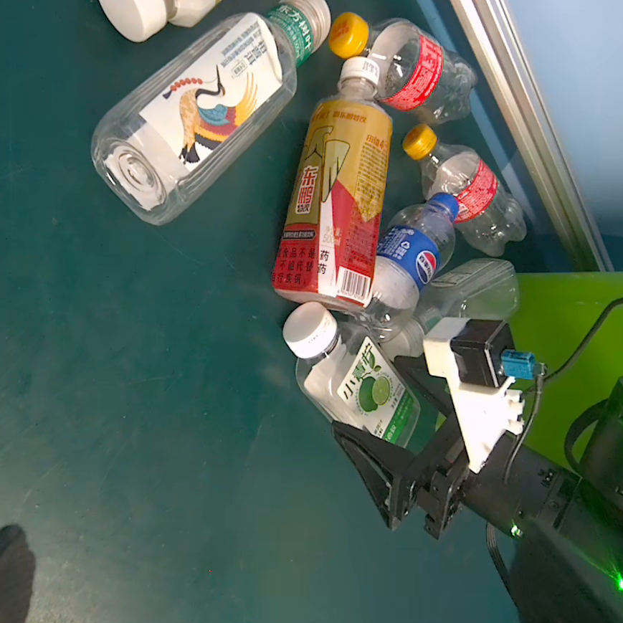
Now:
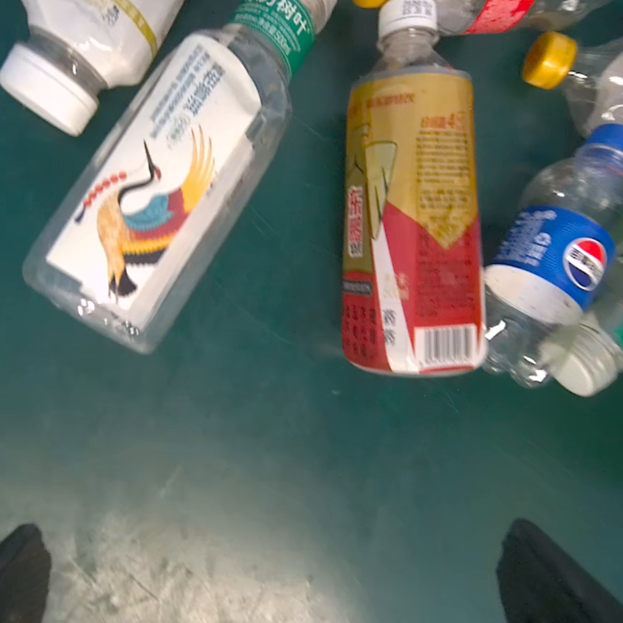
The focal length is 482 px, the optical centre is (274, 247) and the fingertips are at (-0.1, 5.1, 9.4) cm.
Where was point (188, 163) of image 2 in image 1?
[242, 93]
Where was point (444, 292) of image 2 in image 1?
[359, 249]
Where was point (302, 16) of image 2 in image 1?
[310, 39]
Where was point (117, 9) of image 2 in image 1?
out of view
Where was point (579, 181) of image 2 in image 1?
[424, 220]
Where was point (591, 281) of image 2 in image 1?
[427, 278]
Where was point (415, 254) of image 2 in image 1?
[348, 218]
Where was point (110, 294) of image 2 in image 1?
[180, 157]
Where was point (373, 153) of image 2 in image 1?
[333, 146]
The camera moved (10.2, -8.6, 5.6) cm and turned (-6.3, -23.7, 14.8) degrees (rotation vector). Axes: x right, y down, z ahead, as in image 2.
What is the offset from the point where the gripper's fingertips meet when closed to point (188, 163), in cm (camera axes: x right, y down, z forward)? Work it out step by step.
Same point in image 1: (242, 93)
Lens distortion: small
Corrected for the turn = (242, 93) rotated by (6.3, 23.7, -14.8) degrees = (399, 11)
Disparity in x = 399 − 188 = 211 px
Pixels from centre = 399 − 274 = 125 px
Depth = (focal length × move right − pixels from centre × move ahead) ÷ disparity = (482 × 10.2 − 125 × 5.6) ÷ 211 = (4916.4 − 700) ÷ 211 = 4216.4 ÷ 211 = 20.0 cm
Right of the camera ≈ -3.6 cm
Down from the camera ≈ -3.3 cm
From the fingertips = (right, down, depth) − fingertips = (-3.6, -3.3, 20.0) − (-0.1, 5.1, 9.4) = (-3.5, -8.4, 10.6) cm
Would the fingertips close on that exact spot? no
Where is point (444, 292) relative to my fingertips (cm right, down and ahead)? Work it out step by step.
Same point in image 1: (359, 249)
Lens distortion: small
Corrected for the turn = (359, 249) rotated by (6.3, 23.7, -14.8) degrees = (584, 136)
Disparity in y = 136 − 292 = -156 px
Pixels from centre = 136 − 247 = -111 px
Depth = (focal length × move down − pixels from centre × move ahead) ÷ disparity = (482 × (-8.6) − (-111) × 5.6) ÷ (-156) = (-4145.2 − (-621.6)) ÷ (-156) = -3523.6 ÷ (-156) = 22.6 cm
Right of the camera = (x − centre x) × depth ÷ focal length = (444 − 274) × 22.6 ÷ 482 = 8.0 cm
Down from the camera = (y − centre y) × depth ÷ focal length = (292 − 247) × 22.6 ÷ 482 = 2.1 cm
From the fingertips = (right, down, depth) − fingertips = (8.0, 2.1, 22.6) − (-0.1, 5.1, 9.4) = (8.1, -3.0, 13.2) cm
Would the fingertips close on that exact spot? no
